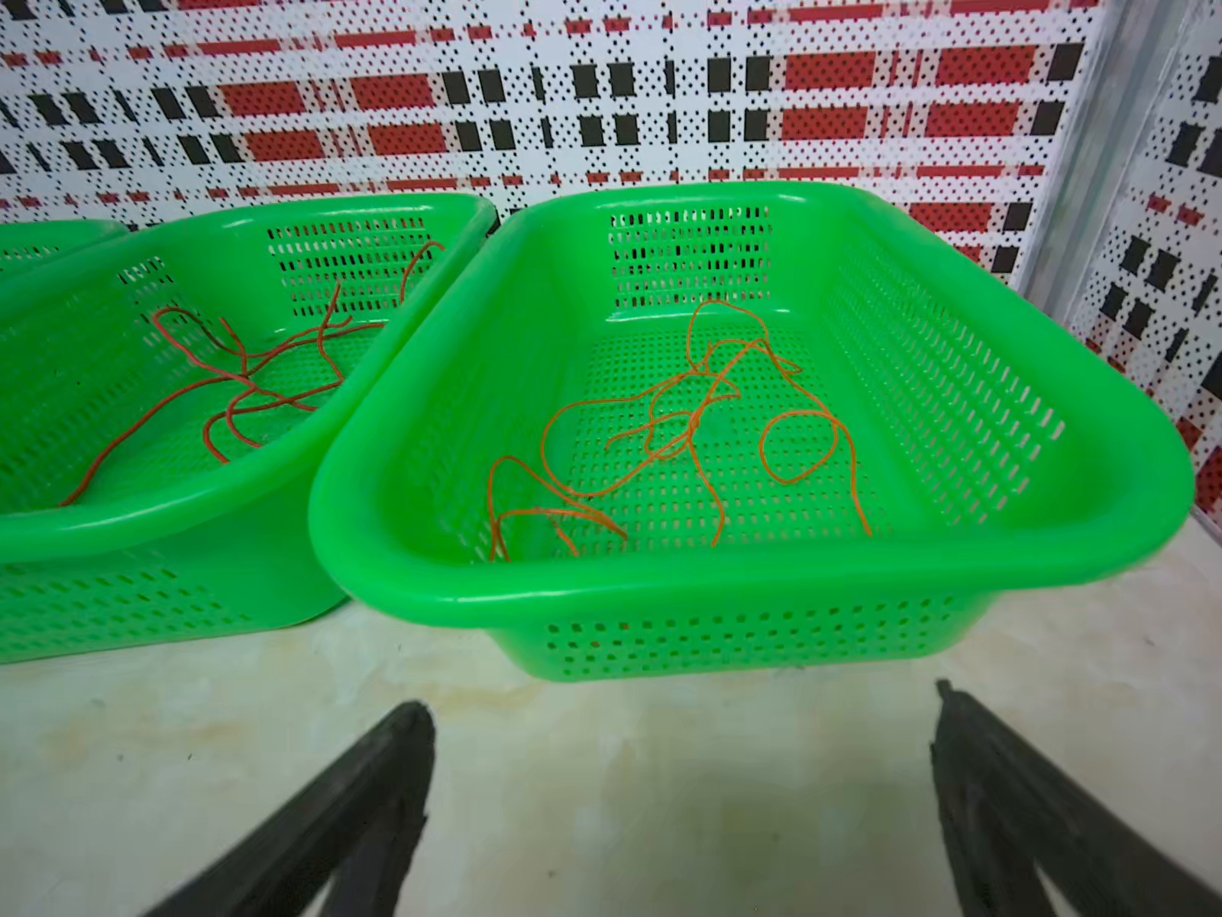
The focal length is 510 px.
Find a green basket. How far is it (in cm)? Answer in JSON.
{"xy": [1026, 469], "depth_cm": 19.4}
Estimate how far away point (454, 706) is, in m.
0.200
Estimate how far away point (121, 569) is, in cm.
17.8
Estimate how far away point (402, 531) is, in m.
0.156
